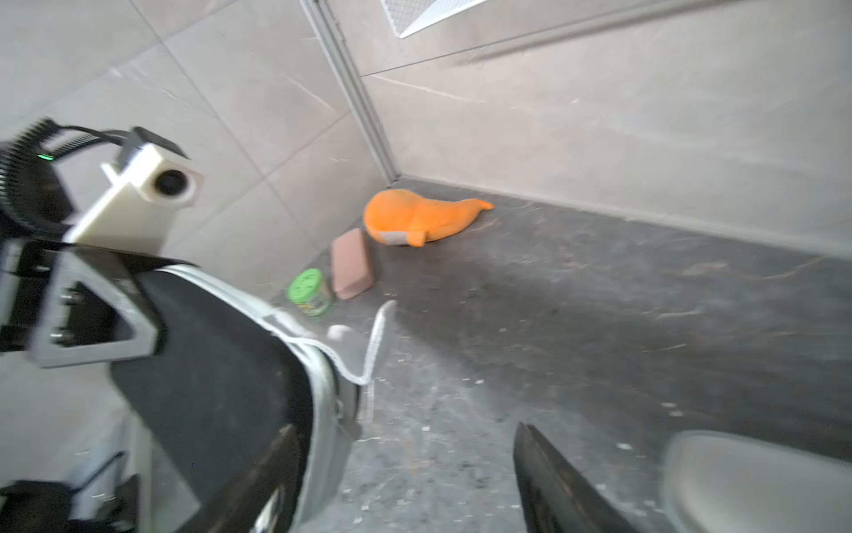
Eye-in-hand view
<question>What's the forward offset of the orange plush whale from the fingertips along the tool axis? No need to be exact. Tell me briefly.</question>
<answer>That'd be 43 cm.</answer>
